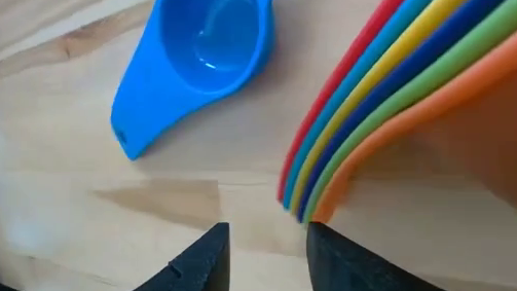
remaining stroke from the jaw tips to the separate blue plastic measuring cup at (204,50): 2.3 inches.
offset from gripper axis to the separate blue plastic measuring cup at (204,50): 1.0 inches left, 2.2 inches up.
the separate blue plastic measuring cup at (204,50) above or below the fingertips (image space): Above.
